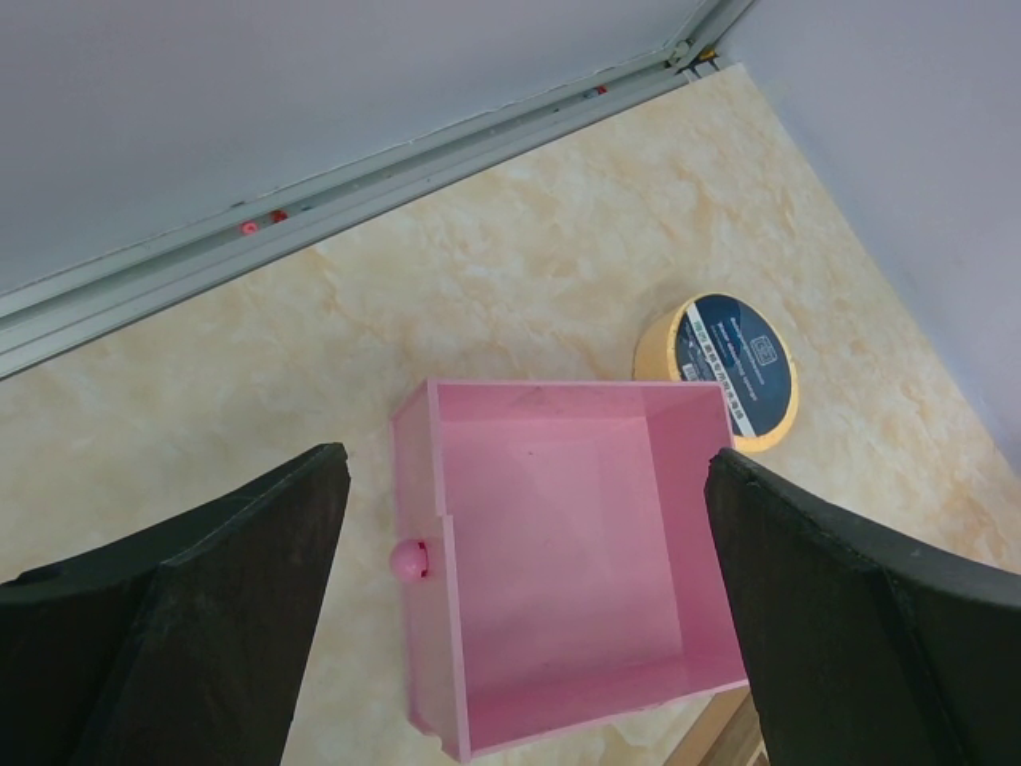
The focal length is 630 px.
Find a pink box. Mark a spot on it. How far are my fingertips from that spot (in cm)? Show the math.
Where the fingertips would meet: pixel (522, 464), depth ≈ 14.9 cm
Pink box: pixel (554, 559), depth ≈ 34.1 cm
Forward = object depth − fingertip depth = 34.1 − 14.9 = 19.2 cm
Right of the fingertips ≈ 1.9 cm
Down from the fingertips ≈ 7.7 cm
Straight-line distance = √(forward² + right² + down²) = √(19.2² + 1.9² + 7.7²) = 20.8 cm
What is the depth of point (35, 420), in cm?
26.2
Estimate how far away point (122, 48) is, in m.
0.24
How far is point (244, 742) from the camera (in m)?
0.10
